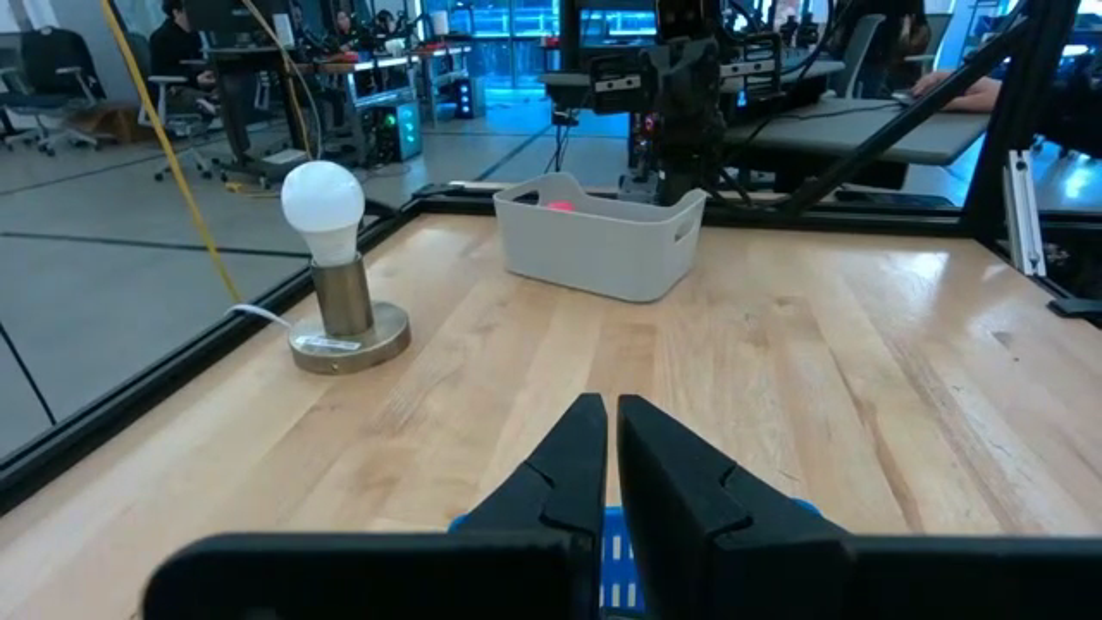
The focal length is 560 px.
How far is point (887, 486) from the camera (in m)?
0.321
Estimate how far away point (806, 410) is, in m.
0.387
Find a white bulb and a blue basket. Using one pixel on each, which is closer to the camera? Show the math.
White bulb: at (322, 192), depth ≈ 40.2 cm
Blue basket: at (622, 591), depth ≈ 24.7 cm
Depths: 24.7 < 40.2
Closer: blue basket
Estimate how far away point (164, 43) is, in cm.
389.8
